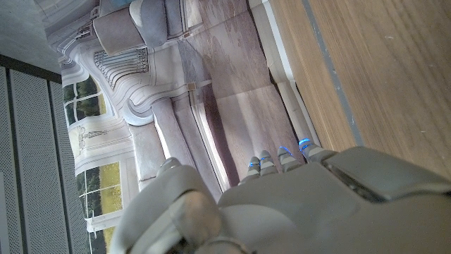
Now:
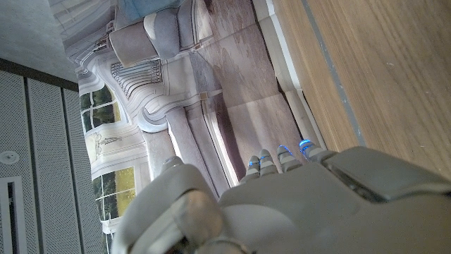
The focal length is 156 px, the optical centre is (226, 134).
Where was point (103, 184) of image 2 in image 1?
[86, 180]
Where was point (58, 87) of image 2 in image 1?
[45, 81]
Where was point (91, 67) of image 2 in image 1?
[73, 55]
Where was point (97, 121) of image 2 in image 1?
[81, 114]
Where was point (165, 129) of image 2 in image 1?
[152, 122]
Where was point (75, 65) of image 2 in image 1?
[58, 54]
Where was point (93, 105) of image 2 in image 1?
[77, 97]
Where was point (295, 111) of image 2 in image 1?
[287, 103]
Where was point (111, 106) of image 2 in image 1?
[96, 98]
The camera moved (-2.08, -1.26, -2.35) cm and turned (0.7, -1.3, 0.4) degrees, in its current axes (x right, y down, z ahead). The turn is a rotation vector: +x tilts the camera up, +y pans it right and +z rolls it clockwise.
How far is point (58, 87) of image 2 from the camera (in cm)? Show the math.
Same point in image 1: (45, 81)
Lens distortion: small
Corrected for the turn = (45, 81) rotated by (-0.7, 1.3, -0.4) degrees = (53, 86)
Shift in x = 53 - 58 = -5 px, too small to triangulate
Depth by eye: about 122.8 cm
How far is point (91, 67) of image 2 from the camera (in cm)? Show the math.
Same point in image 1: (73, 55)
Lens distortion: small, but non-square pixels can throw off triangulation
Depth by eye: about 63.4 cm
